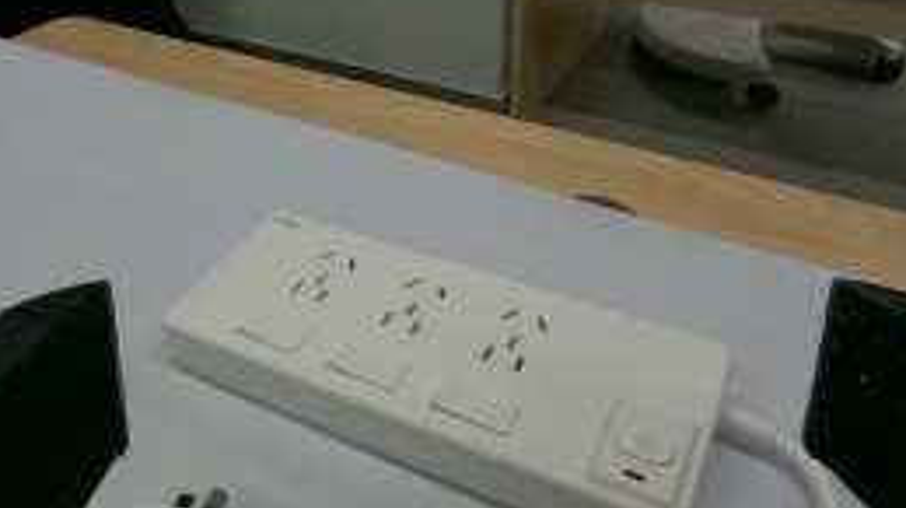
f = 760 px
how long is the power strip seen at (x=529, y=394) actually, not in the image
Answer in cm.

20.9 centimeters

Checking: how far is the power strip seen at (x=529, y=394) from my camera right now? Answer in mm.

273 millimeters

